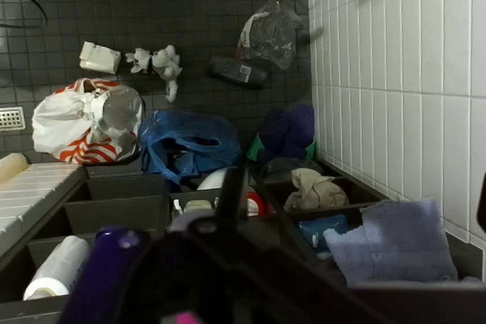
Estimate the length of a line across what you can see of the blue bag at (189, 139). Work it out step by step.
Actual size ≈ 21.6 cm
Endpoints: (186, 112), (193, 176)
Size in the image = √((193 − 186)² + (176 − 112)²) = 64 px
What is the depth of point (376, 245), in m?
0.672
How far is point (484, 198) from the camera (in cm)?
15.9
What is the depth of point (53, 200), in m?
1.086
